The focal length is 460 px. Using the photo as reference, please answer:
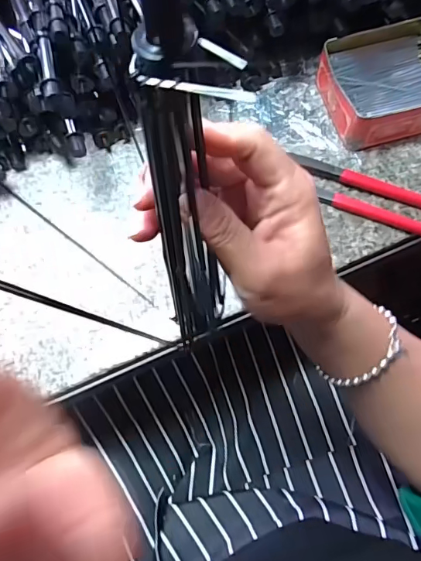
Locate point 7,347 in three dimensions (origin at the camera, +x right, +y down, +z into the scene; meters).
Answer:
(-0.172, 0.055, 0.389)

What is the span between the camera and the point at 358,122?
0.40m

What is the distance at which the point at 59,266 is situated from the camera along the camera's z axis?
412mm

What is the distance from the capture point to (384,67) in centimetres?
43.8

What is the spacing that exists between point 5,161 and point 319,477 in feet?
1.45

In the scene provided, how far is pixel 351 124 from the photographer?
40.5cm

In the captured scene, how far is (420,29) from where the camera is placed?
0.43 metres

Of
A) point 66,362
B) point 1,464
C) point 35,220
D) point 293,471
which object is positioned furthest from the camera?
point 293,471

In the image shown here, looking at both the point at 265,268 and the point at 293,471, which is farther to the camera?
the point at 293,471

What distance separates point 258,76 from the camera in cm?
45.2

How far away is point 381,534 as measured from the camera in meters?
0.41

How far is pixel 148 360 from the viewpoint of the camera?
381 mm

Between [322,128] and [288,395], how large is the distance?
28.3 centimetres

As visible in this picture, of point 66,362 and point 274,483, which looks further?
point 274,483

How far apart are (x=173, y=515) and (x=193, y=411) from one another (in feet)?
0.40

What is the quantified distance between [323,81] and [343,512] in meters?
0.41

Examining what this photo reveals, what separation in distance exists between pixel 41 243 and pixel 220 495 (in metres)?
0.31

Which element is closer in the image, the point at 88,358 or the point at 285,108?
the point at 88,358

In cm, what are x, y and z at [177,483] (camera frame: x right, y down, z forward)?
(-3.6, 22.3, 51.8)

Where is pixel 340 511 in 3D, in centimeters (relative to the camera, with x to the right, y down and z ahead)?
(11.9, 21.1, 43.0)

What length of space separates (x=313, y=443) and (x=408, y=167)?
293 millimetres

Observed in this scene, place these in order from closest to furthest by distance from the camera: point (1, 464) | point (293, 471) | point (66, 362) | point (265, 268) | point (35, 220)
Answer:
1. point (1, 464)
2. point (265, 268)
3. point (66, 362)
4. point (35, 220)
5. point (293, 471)

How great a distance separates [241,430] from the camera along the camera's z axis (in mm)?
512
